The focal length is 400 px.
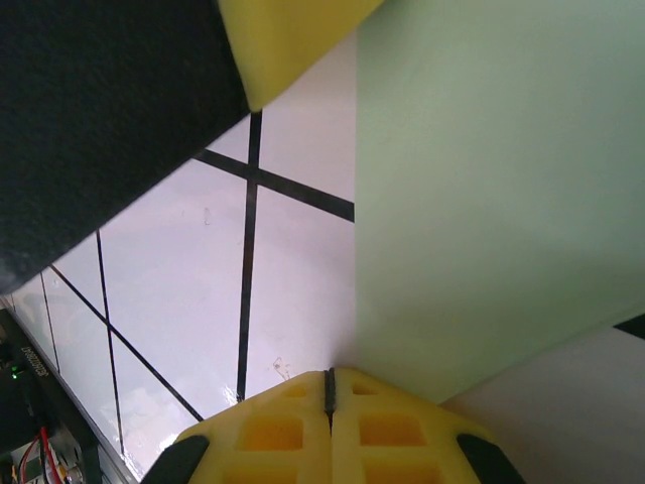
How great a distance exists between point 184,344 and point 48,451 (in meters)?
0.27

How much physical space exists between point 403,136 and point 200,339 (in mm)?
101

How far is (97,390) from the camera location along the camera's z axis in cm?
23.7

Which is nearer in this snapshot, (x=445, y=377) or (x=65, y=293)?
(x=445, y=377)

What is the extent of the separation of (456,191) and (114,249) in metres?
0.15

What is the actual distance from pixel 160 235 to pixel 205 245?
0.088 feet

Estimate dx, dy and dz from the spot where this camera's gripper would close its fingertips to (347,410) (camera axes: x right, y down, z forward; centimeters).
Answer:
(0.2, -0.5, -2.2)

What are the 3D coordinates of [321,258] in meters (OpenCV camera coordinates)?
(0.000, 0.003, 0.089)

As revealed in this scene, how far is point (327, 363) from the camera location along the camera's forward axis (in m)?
0.10

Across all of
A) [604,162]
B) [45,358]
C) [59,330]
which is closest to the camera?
[604,162]

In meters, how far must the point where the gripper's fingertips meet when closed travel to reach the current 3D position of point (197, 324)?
0.06

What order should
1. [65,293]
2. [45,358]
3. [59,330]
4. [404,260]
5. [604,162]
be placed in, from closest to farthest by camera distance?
[604,162]
[404,260]
[65,293]
[59,330]
[45,358]

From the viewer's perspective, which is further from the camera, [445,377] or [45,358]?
[45,358]

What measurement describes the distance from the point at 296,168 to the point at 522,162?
4.6 centimetres

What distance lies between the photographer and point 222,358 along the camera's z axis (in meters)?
0.13

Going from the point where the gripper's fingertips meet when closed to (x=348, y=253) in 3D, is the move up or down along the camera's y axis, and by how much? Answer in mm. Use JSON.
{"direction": "up", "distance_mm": 33}

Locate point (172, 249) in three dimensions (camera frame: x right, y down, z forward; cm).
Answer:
(-5.0, 0.1, 13.3)

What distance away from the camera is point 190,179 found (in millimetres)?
116

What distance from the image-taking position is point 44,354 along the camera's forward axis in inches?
12.28

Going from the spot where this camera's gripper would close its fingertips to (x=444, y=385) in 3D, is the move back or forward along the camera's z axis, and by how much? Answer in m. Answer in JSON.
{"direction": "back", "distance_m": 0.017}

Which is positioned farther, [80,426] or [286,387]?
[80,426]

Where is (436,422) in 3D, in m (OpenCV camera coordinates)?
(0.019, 0.030, 0.066)

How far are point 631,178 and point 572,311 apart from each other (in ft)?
0.07

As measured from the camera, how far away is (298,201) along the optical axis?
0.293ft

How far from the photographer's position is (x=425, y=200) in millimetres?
69

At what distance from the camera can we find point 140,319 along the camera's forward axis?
165 mm

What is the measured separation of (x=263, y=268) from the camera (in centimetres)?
10.3
